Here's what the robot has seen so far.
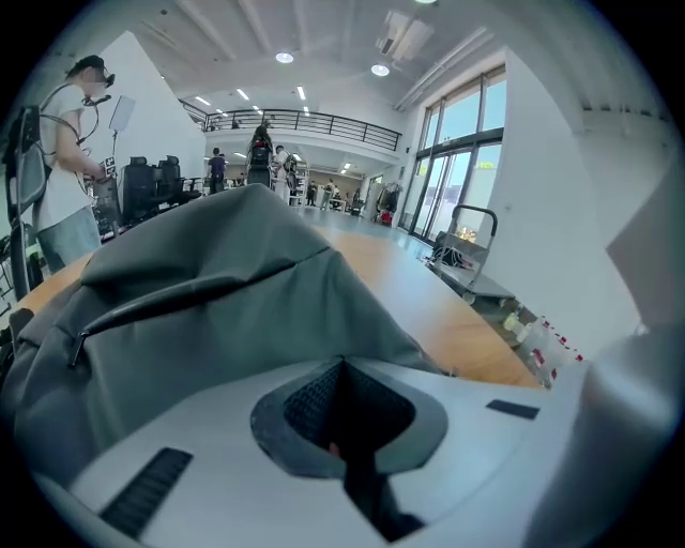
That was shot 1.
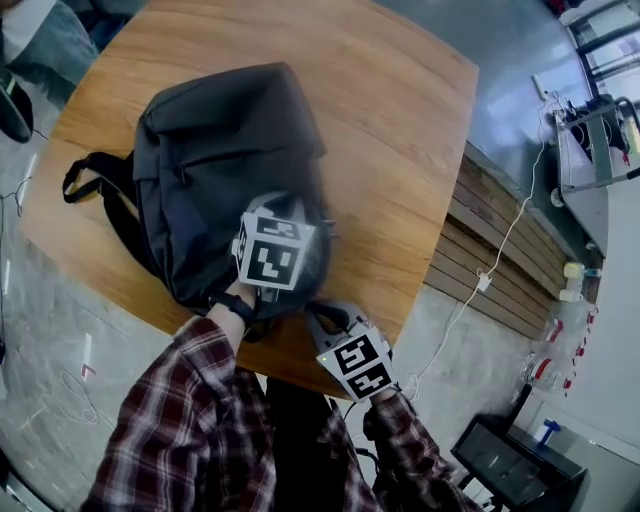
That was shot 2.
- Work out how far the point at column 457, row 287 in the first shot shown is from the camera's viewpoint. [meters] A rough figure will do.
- Estimated at 1.5 m.
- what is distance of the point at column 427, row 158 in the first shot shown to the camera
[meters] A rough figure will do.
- The point at column 427, row 158 in the first shot shown sits about 3.9 m away.
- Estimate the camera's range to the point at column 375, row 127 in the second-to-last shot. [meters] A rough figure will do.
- Around 4.4 m.
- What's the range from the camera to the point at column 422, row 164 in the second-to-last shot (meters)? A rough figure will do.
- The camera is 4.1 m from the point at column 422, row 164 in the second-to-last shot.
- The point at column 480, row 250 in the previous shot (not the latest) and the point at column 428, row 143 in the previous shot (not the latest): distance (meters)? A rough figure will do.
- 4.8 m
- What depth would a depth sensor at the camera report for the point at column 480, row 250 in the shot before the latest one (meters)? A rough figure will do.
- That's 1.2 m.
